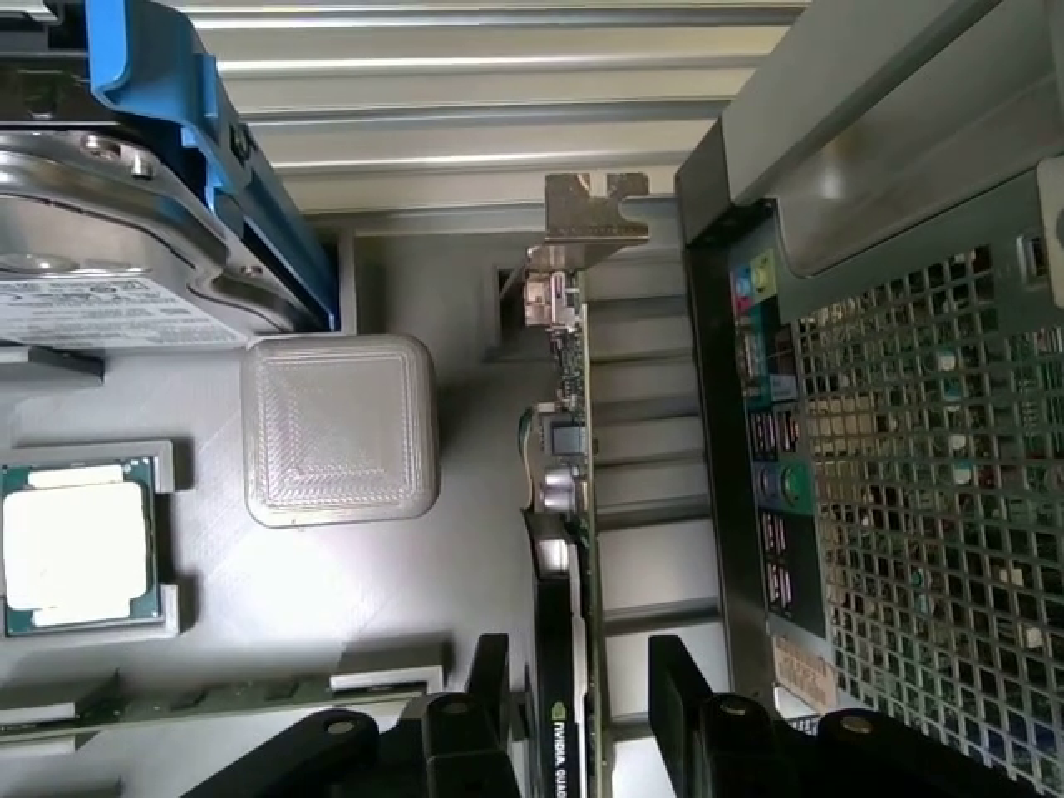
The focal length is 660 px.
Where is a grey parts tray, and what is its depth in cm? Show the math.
Pixel: (338, 406)
Endpoints: (244, 433), (435, 425)
Apparent span = sqrt((435 - 244)^2 + (433 - 425)^2) = 191 px
True span: about 2.8 cm
Distance = focal length * true span / apparent span = 660 * 2.8 / 191 = 9.7 cm
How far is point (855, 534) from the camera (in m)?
0.179
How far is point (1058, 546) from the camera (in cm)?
11.6
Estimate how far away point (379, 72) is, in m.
0.251
